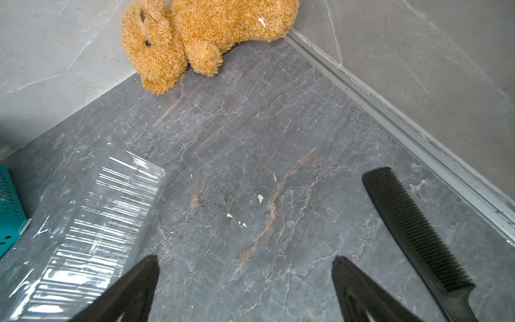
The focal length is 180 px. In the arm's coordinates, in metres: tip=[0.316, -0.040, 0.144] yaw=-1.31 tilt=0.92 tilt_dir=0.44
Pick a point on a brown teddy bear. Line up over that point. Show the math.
Brown teddy bear: at (190, 30)
Spot straight below the gripper: (274, 257)
Offset right in the picture ≈ -0.116 m
Offset up in the picture ≈ 0.323 m
Picture right, in the arm's axes = (cos(yaw), sin(yaw)) = (cos(-1.31), sin(-1.31)) = (0.258, -0.966)
Picture up, in the arm's axes = (-sin(yaw), cos(yaw)) = (0.966, 0.258)
Move = offset right * picture right + offset up * picture up = -0.116 * (0.258, -0.966) + 0.323 * (0.966, 0.258) = (0.282, 0.195) m
Goal = tip + move = (0.316, -0.040) + (0.282, 0.195) = (0.598, 0.155) m
Length of the move = sqrt(0.282^2 + 0.195^2) = 0.343 m
Lined up before the move (within 0.02 m)? 0.343 >= 0.02, so no
